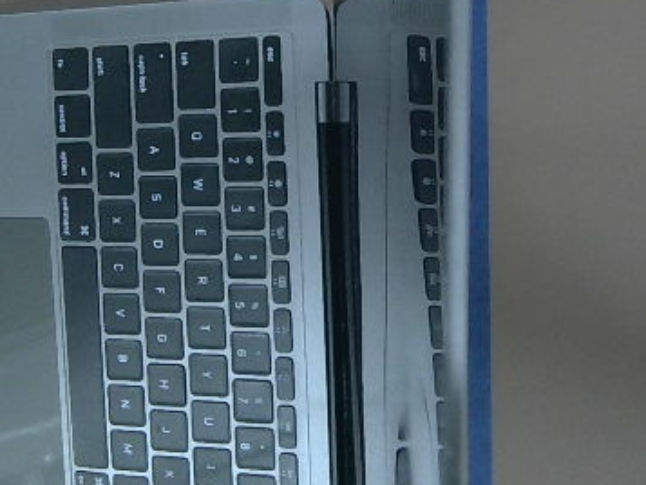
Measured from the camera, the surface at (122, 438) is 36.8 cm away.
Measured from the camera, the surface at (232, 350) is 35.0 cm away.
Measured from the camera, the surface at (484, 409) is 34.6 cm away.
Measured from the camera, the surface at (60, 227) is 36.3 cm away.
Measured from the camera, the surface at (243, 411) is 35.2 cm away.
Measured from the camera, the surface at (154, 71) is 34.6 cm away.
